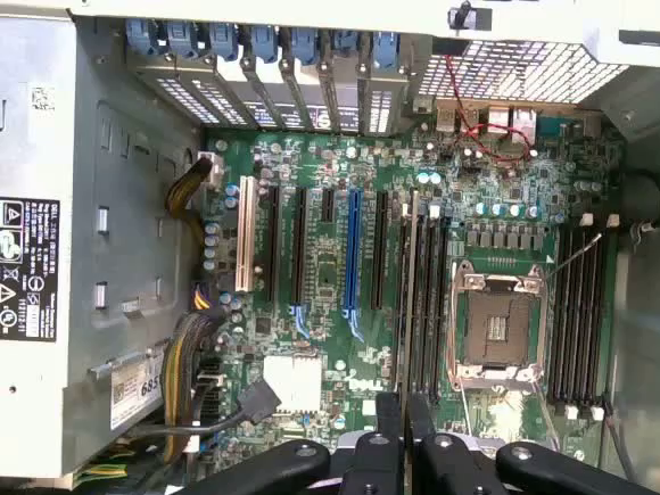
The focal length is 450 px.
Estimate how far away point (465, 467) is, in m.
0.094
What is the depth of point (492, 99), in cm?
30.4
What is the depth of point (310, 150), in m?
0.341
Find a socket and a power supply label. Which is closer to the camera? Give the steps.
Socket: pixel (500, 330), depth ≈ 34.8 cm
Power supply label: pixel (25, 272), depth ≈ 19.7 cm
Depths: 19.7 < 34.8
Answer: power supply label
